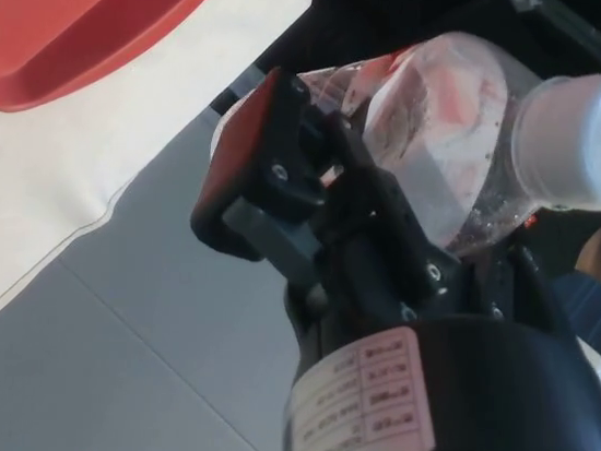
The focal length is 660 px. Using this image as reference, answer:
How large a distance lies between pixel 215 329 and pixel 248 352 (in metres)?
0.07

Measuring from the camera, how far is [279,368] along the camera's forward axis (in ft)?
3.63

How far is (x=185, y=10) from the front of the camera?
44.1cm

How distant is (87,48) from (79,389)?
0.84 m

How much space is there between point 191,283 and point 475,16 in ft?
3.20

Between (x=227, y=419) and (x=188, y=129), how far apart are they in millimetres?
530

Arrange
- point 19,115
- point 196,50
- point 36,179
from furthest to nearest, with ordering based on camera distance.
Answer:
1. point 196,50
2. point 36,179
3. point 19,115

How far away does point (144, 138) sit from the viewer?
597 millimetres

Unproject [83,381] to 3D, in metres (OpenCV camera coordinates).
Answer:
(-0.362, 0.261, 1.119)

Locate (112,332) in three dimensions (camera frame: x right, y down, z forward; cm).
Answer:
(-32.2, 18.3, 114.2)

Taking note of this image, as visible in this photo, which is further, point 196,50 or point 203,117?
point 203,117

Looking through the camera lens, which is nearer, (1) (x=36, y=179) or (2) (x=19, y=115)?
(2) (x=19, y=115)

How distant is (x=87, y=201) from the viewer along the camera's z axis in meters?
0.59

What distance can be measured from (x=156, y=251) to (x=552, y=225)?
926mm

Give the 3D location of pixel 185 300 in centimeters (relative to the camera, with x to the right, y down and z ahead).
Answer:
(-19.9, 13.1, 115.0)

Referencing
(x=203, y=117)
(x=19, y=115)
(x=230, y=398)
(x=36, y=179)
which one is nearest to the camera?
(x=19, y=115)

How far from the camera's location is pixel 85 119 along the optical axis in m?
0.50

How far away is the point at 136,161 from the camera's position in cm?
61.5

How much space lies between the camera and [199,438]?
1079mm

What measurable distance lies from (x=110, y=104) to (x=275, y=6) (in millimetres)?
200

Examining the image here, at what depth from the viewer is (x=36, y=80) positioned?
40.0cm

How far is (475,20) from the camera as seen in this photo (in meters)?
1.61

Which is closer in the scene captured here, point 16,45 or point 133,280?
point 16,45
